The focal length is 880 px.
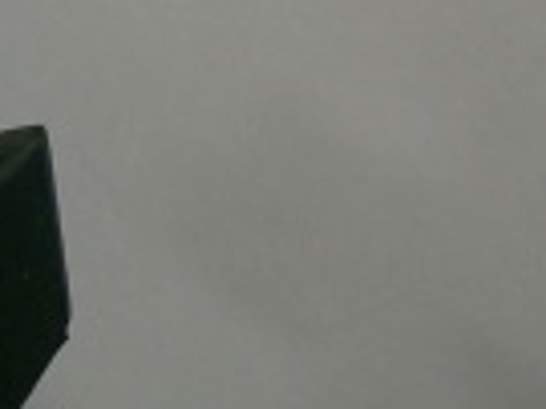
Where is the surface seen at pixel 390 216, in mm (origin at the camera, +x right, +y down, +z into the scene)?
(25, 2, 182)

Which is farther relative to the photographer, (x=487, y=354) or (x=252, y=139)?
(x=252, y=139)

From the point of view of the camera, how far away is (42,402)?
0.605 feet

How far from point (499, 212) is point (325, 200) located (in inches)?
1.44

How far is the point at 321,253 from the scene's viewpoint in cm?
18.3

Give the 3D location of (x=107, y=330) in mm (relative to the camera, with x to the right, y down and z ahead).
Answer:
(-32, 25, 187)

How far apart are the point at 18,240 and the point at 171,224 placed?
107mm

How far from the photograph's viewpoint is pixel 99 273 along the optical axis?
0.633 ft

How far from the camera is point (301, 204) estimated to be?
188 mm

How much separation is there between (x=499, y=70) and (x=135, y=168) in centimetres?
8.4

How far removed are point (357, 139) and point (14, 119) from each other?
82 millimetres

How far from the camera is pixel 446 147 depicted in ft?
0.607

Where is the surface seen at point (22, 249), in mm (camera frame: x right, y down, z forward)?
(-23, 4, 87)

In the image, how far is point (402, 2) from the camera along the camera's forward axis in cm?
20.3

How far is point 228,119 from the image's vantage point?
7.92 inches

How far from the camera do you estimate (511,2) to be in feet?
0.644

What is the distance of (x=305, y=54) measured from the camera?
0.666ft

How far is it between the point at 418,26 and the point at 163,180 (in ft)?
0.220
